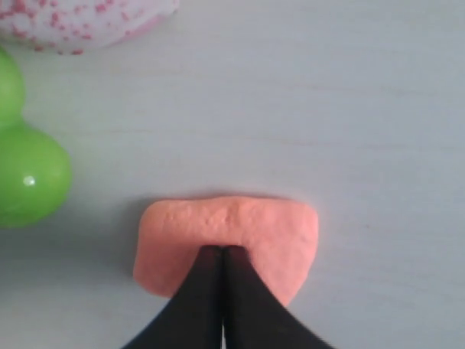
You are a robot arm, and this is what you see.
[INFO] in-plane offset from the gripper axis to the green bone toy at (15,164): Left 57 millimetres, up 38 millimetres
